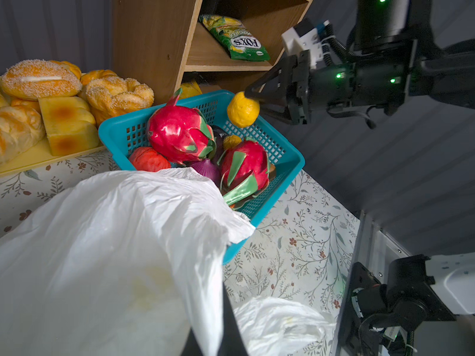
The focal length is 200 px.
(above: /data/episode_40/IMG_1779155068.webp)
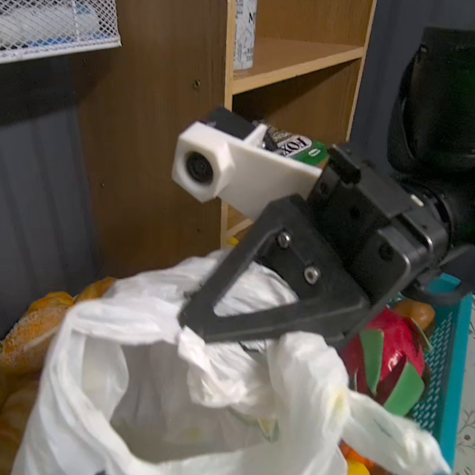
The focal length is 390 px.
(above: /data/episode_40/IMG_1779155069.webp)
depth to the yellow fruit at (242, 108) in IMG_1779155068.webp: 343 millimetres
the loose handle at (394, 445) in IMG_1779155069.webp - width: 17 millimetres
